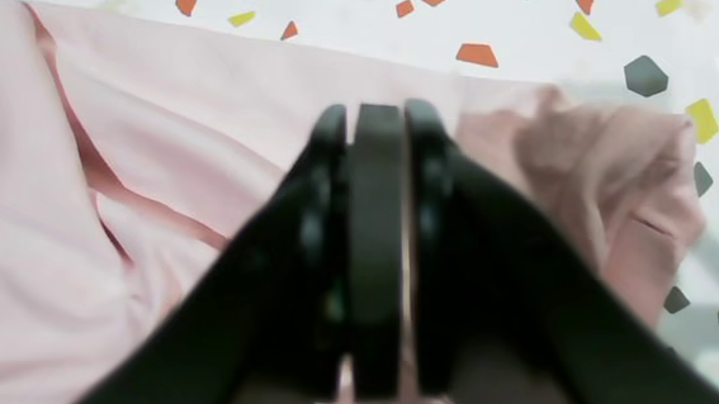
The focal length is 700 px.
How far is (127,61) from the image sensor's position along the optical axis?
9.72 inches

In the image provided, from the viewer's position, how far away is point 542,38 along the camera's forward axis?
23.2 centimetres

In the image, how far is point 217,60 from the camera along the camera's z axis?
0.24 meters

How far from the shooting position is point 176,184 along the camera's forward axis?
23.9cm

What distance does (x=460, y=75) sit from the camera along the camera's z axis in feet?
0.76

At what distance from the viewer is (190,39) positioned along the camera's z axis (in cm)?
24.5

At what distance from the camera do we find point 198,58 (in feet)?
0.80

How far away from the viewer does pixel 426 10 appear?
0.781 ft

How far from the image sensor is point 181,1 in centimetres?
24.8
